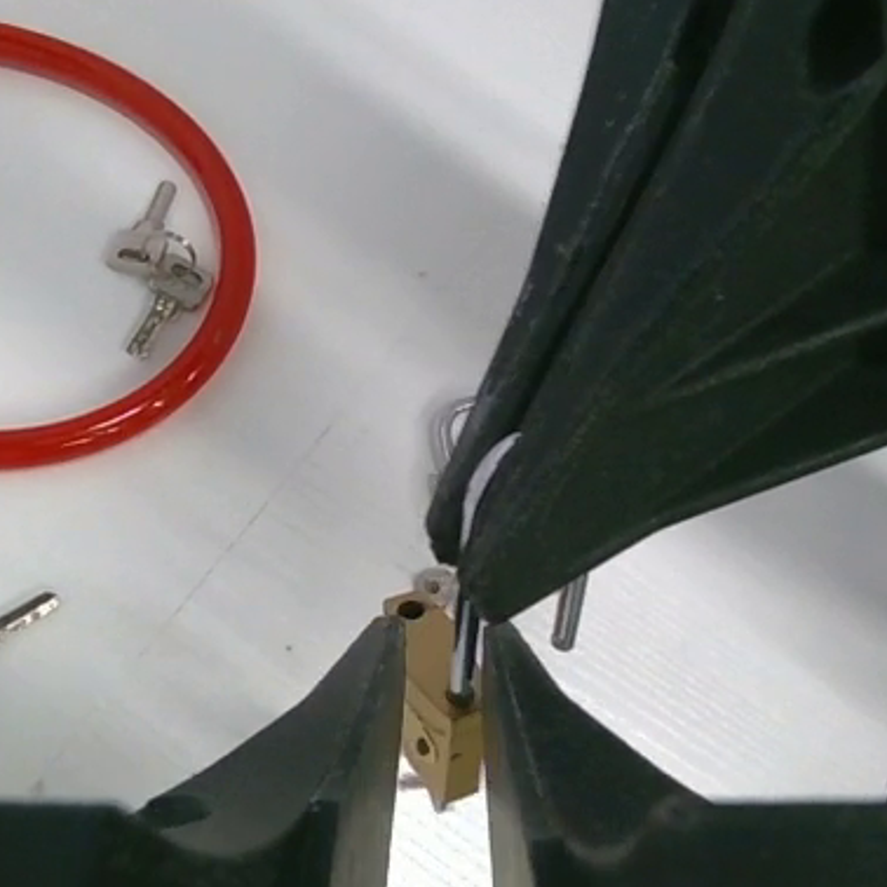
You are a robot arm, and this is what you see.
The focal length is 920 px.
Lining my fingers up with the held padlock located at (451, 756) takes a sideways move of 0.002 meters right.
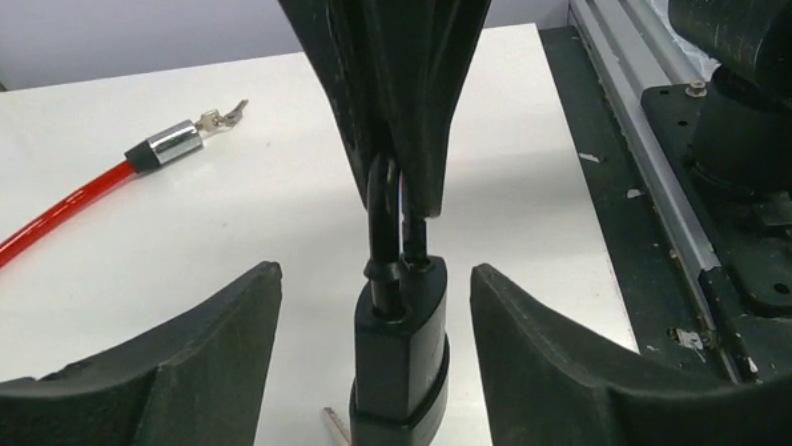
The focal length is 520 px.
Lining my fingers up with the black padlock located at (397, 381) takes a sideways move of 0.007 meters right.
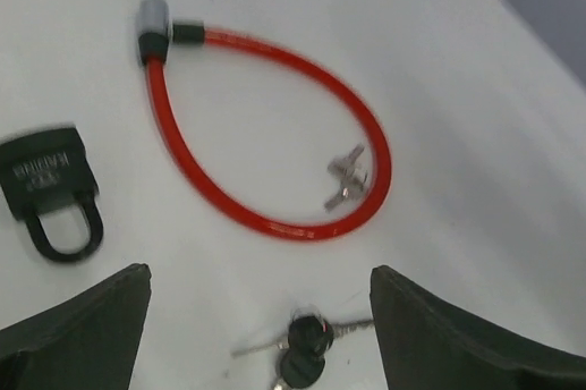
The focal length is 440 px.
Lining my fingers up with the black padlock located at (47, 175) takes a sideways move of 0.135 meters left.
